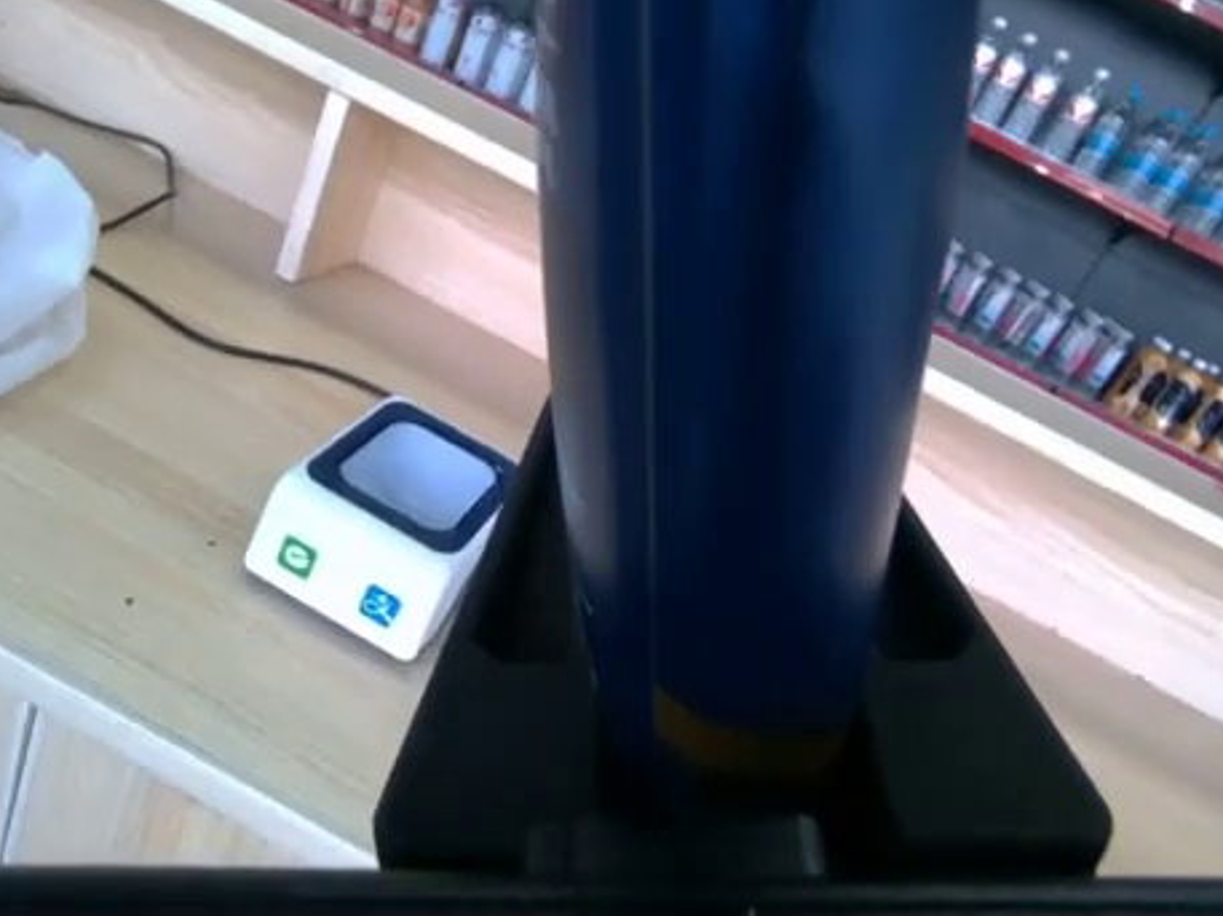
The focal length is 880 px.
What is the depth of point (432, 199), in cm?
74.3
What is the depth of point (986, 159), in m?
2.095
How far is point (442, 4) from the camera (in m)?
2.050
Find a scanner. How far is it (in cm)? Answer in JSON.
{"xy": [386, 520], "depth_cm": 39.2}
